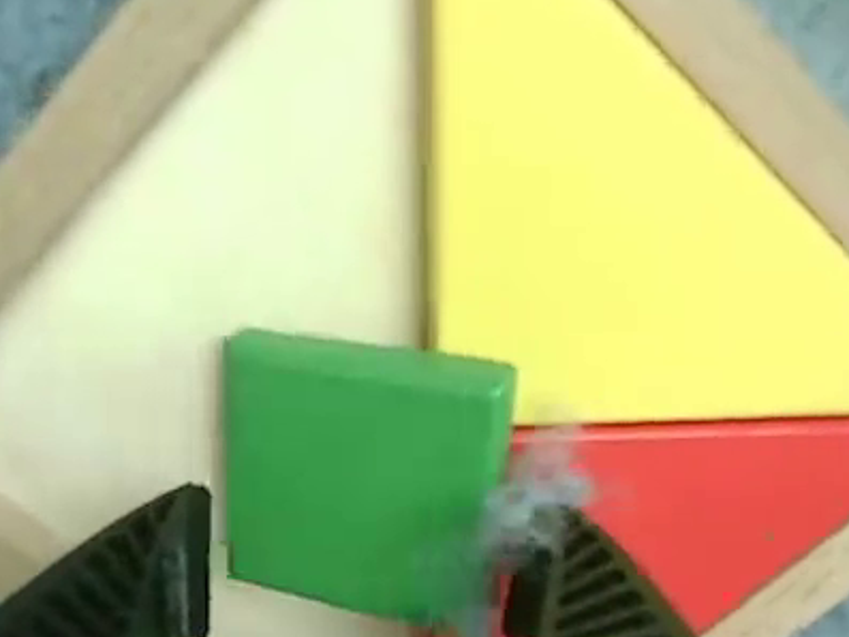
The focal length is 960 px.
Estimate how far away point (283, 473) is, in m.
0.124
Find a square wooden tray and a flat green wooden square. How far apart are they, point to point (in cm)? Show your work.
Square wooden tray: pixel (65, 176), depth ≈ 11.4 cm
Flat green wooden square: pixel (366, 467), depth ≈ 11.9 cm
Offset in the image plane ≈ 5.0 cm
Depth offset = 11.9 − 11.4 = 0.5 cm
Total distance = √(offset in the image plane² + depth offset²) = √(5.0² + 0.5²) = 5.0 cm
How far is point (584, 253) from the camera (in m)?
0.116
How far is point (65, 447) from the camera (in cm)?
13.5
